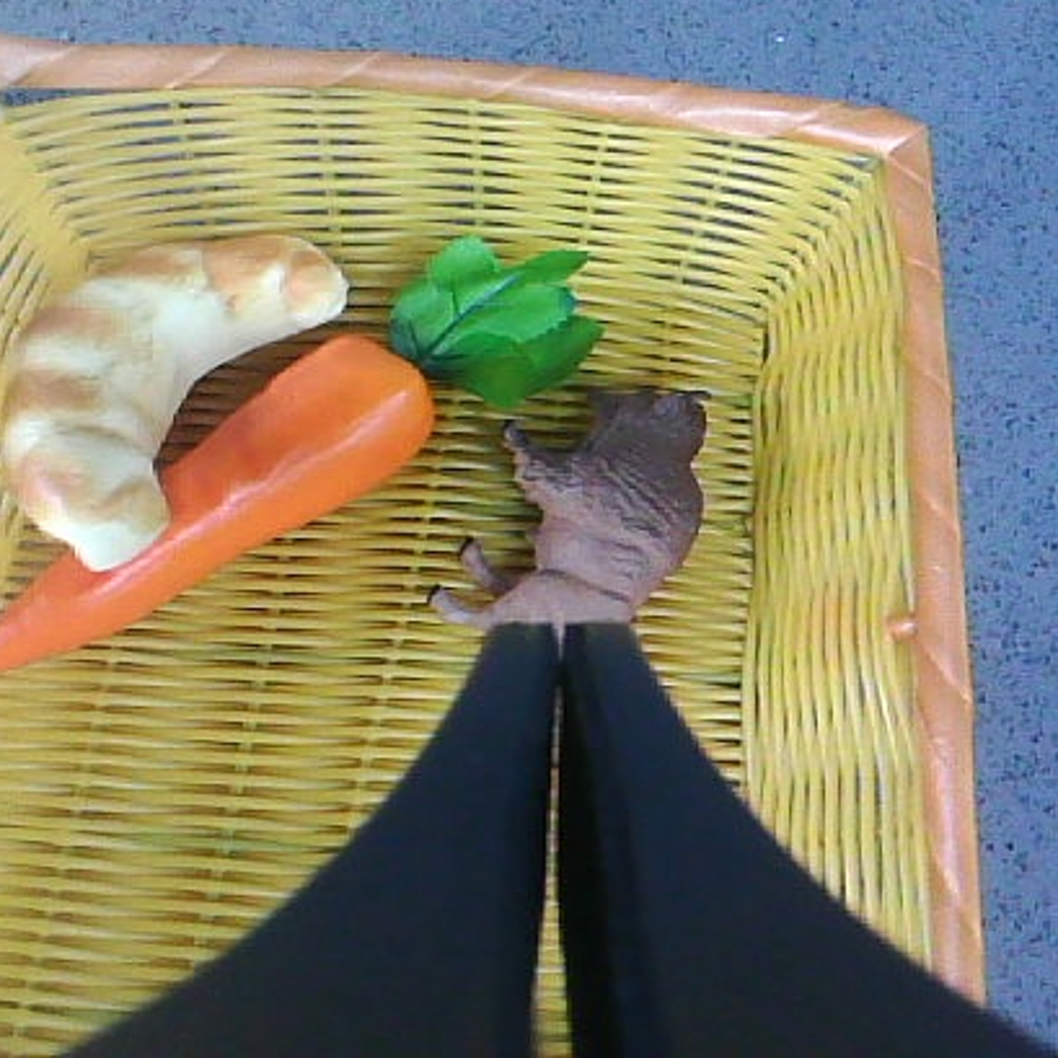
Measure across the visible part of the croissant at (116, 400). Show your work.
Actual size ≈ 10.1 cm
Edge pixels: (27, 511), (250, 236)
Size in pixels = √((250 - 27)² + (511 - 236)²) = 354 px
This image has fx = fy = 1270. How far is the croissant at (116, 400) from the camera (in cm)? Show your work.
Depth = focal length · actual size / size in pixels = 1270 · 10.1 / 354 = 36.2 cm
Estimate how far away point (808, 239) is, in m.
0.390
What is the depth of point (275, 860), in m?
0.341
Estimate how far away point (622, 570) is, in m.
0.352
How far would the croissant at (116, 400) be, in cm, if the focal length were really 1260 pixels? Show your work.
Depth = focal length · actual size / size in pixels = 1260 · 10.1 / 354 = 35.9 cm
